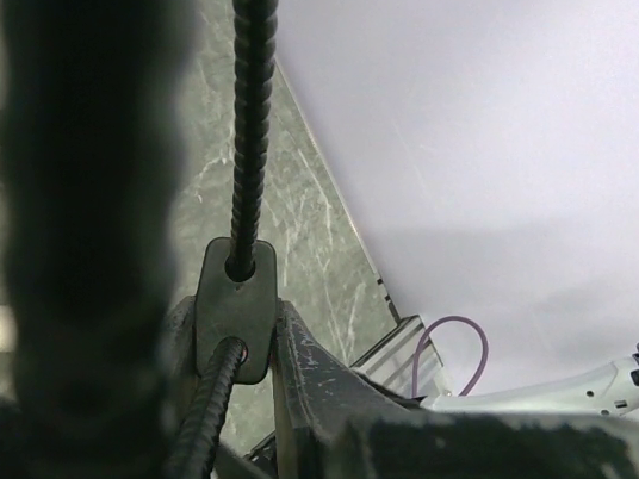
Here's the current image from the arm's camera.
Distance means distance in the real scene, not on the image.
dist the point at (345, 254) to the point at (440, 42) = 0.320 meters
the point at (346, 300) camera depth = 0.745 meters
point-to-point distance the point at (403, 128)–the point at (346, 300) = 0.270 meters
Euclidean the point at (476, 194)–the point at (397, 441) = 0.750 meters
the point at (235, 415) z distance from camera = 0.544 meters
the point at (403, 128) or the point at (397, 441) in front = The point at (397, 441)
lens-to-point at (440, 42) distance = 0.720 meters
